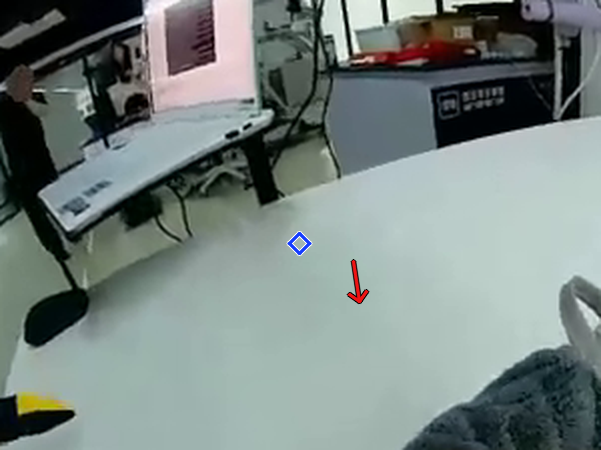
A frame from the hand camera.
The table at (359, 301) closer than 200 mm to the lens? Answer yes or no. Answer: no
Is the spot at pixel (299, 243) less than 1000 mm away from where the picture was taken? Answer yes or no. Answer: yes
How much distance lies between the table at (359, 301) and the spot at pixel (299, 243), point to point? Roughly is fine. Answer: About 139 mm, straight-line.
